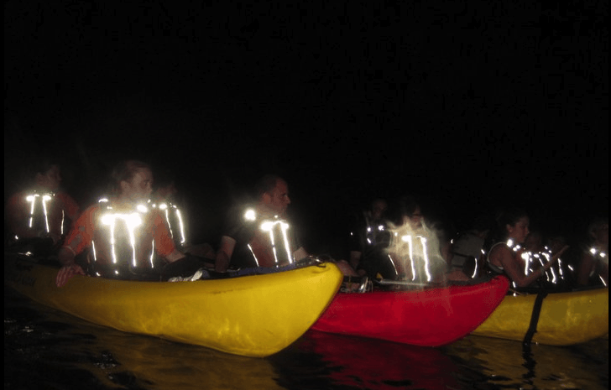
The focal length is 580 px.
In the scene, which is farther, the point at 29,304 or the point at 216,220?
the point at 216,220

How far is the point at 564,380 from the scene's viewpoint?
463cm

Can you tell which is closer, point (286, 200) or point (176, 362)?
point (176, 362)

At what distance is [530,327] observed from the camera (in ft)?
19.0

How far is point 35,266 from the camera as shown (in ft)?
19.6

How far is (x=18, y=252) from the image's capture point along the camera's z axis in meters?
6.48

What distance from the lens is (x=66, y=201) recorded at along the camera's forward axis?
7969 mm

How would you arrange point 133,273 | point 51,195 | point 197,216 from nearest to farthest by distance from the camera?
point 133,273 → point 51,195 → point 197,216

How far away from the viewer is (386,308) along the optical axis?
525cm

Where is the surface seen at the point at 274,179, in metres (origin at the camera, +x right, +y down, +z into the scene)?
(-0.30, -0.15, 5.42)

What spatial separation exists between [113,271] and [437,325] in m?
2.92

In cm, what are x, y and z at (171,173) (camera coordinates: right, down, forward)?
(-569, -93, 2456)

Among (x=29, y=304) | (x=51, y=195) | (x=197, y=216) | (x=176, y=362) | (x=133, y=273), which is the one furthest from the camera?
(x=197, y=216)

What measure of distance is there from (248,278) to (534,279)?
3321 mm

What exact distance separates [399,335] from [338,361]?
1008 millimetres

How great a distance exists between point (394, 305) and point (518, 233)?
1.82m

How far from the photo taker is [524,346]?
5758mm

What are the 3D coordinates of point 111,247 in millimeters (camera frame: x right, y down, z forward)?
(-1711, 458, 5086)

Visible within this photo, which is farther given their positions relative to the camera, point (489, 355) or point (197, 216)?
point (197, 216)

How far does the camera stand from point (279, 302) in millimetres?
4062

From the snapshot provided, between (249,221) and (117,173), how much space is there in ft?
4.09

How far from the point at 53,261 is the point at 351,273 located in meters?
3.17

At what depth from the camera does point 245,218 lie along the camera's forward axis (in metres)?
5.36
